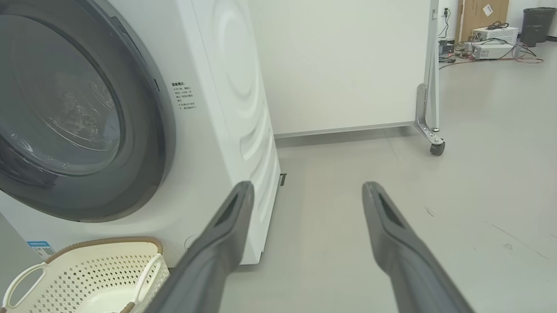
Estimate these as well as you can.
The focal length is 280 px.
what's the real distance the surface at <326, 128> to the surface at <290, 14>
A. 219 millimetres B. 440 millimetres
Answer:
B. 440 millimetres
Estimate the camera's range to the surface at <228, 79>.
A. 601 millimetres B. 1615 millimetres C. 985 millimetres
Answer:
A. 601 millimetres
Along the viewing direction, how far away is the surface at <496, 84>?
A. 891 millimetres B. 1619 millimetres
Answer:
B. 1619 millimetres
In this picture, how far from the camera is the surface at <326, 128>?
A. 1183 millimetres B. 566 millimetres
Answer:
A. 1183 millimetres
